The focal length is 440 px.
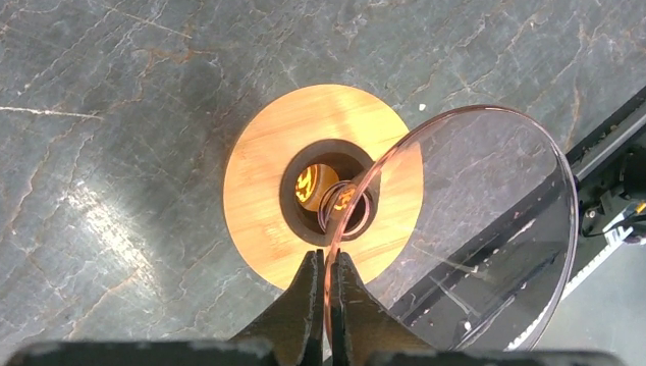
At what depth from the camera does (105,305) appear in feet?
1.131

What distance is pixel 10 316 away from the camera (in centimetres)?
32.2

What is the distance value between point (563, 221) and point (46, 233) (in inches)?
13.25

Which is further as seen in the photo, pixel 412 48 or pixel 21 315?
pixel 412 48

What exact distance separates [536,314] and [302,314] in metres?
0.134

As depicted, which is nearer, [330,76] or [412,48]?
[330,76]

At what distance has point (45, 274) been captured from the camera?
327mm

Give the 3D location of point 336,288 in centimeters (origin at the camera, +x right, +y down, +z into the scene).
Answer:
(0.3, 2.5, 10.6)

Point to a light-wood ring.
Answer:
(263,193)

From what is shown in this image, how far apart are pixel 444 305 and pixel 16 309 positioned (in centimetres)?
31.2

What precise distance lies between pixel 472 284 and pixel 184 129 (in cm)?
25.2

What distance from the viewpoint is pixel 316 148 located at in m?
0.240

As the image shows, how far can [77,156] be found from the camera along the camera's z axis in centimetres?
32.5

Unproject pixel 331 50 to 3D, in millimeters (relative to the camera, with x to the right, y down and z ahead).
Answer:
(8, -114, 385)

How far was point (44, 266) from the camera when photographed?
32.6cm

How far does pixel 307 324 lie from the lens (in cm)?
8.4

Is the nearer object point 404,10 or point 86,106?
point 86,106

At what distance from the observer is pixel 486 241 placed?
0.187 metres
